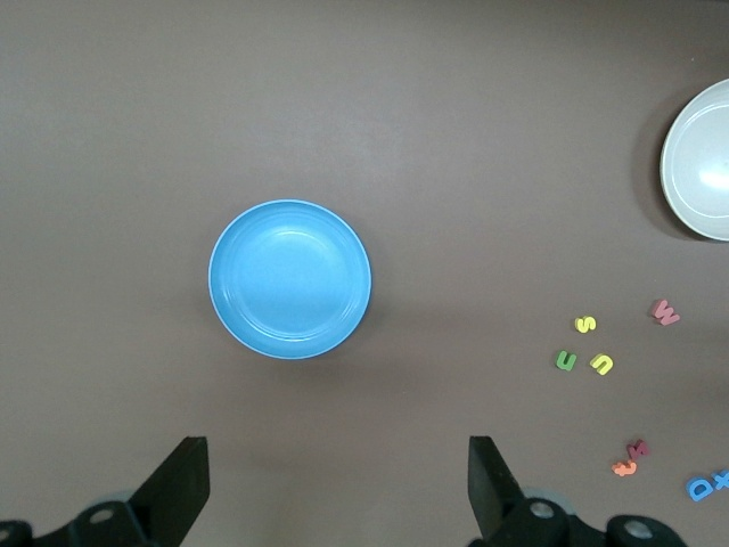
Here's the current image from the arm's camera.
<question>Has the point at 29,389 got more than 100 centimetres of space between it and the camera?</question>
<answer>No</answer>
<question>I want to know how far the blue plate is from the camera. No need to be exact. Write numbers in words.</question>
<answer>Fifty-six centimetres</answer>
